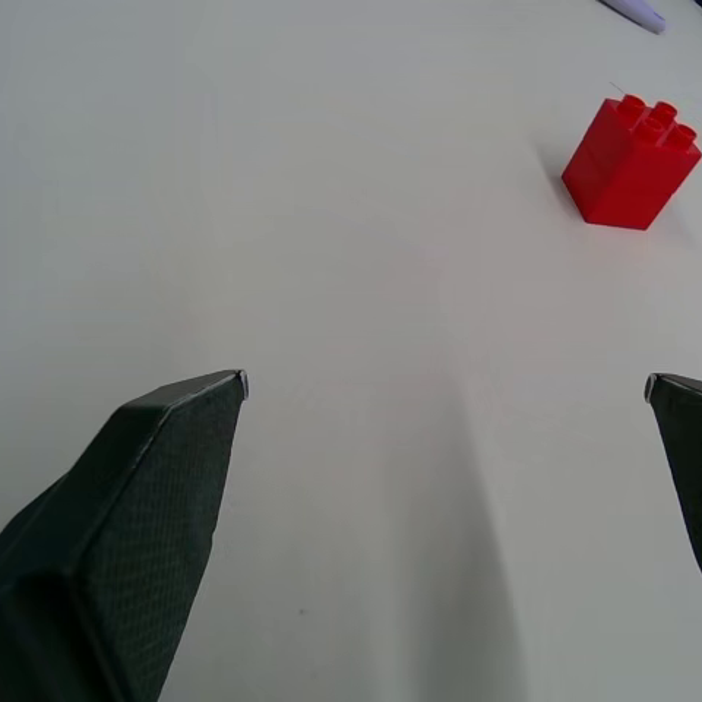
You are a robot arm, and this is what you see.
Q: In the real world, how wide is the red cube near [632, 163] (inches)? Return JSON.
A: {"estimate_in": 1.7}
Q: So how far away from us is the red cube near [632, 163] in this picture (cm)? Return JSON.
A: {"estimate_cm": 21.8}
